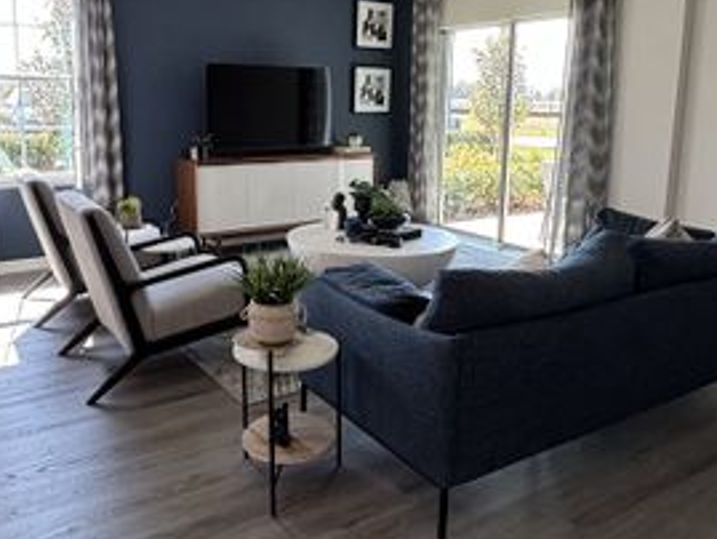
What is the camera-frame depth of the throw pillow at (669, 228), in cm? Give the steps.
Edges: (644, 233), (691, 233)
Actual size parallel to the image plane: about 22.8 cm
Size in pixels = 691 - 644 = 47 px
Focal length: about 640 px
Depth = focal length * actual size / size in pixels = 640 * 22.8 / 47 = 310.5 cm
